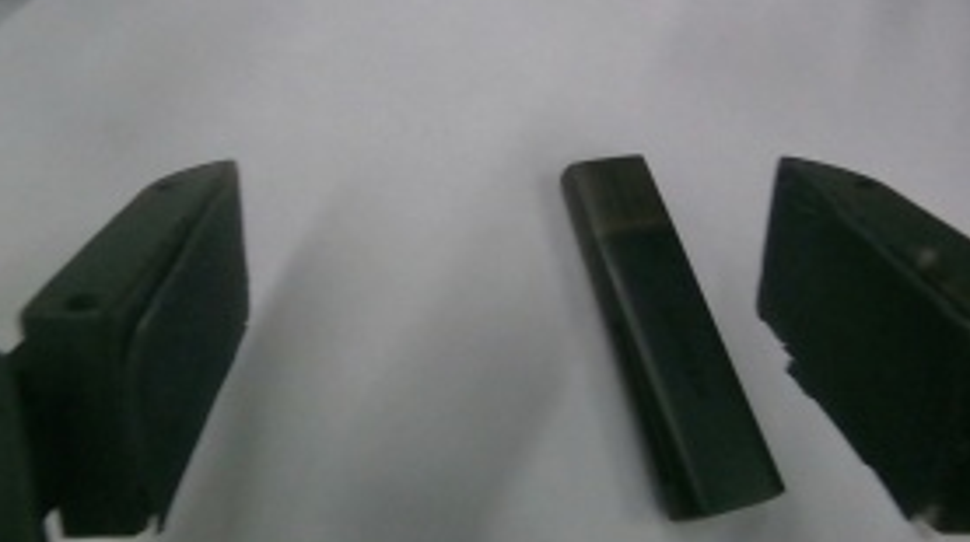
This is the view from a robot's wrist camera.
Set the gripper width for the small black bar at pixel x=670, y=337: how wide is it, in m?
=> approx. 0.017 metres
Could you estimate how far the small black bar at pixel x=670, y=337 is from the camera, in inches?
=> approx. 4.9 inches
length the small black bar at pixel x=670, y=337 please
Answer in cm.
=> approx. 6.0 centimetres
